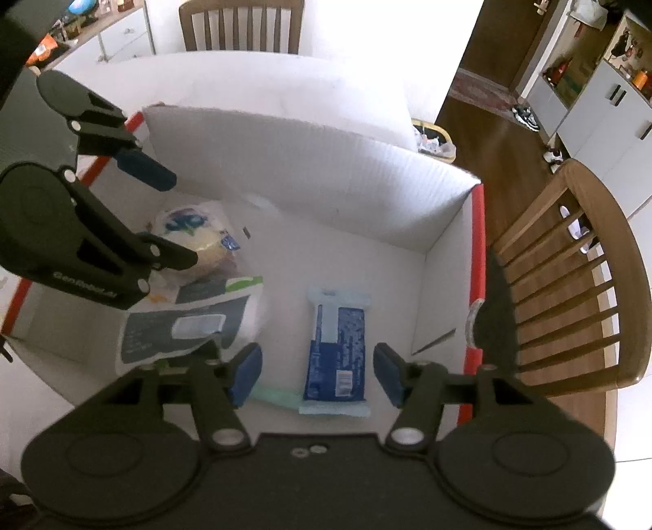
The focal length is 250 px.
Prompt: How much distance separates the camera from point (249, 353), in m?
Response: 0.109 m.

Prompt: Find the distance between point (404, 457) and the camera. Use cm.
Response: 4.6 cm.

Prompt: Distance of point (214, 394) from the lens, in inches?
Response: 2.7 in.

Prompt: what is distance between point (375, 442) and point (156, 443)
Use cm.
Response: 5.4 cm.

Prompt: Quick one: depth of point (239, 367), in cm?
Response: 9.3 cm.

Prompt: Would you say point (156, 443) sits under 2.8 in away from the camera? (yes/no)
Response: Yes.

